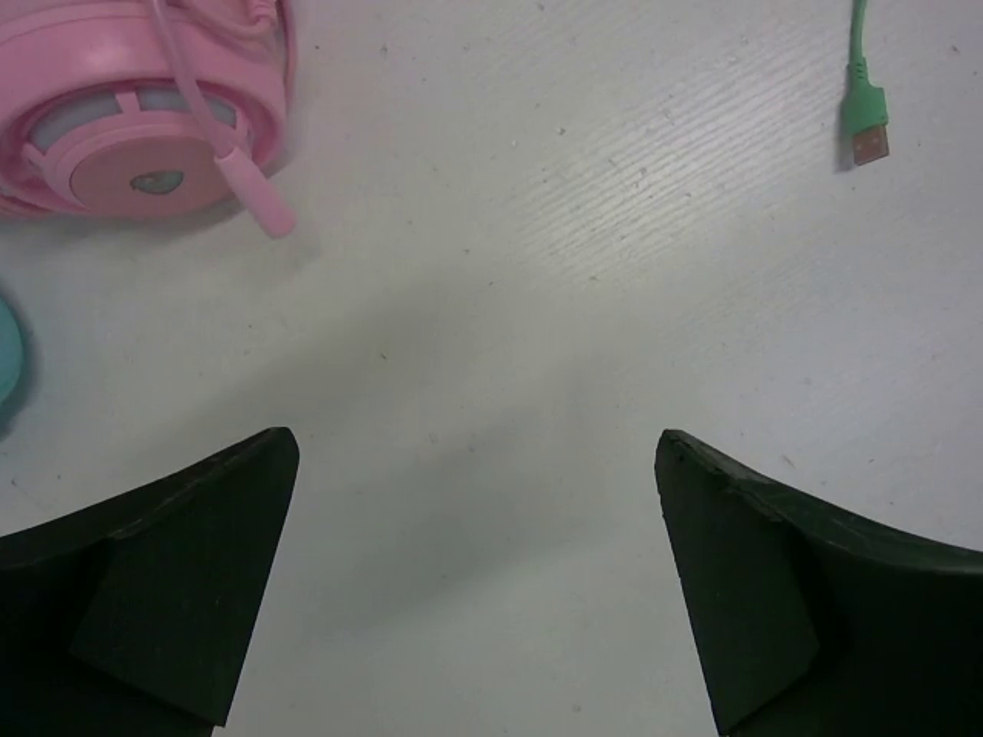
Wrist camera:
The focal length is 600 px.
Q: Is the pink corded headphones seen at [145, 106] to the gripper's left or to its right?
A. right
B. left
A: B. left
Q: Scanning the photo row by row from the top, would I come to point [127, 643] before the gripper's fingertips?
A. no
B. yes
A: A. no
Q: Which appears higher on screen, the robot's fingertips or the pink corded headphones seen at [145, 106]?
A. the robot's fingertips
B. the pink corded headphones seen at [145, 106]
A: B. the pink corded headphones seen at [145, 106]
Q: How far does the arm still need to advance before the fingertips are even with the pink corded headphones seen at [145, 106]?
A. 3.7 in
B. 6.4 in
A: A. 3.7 in
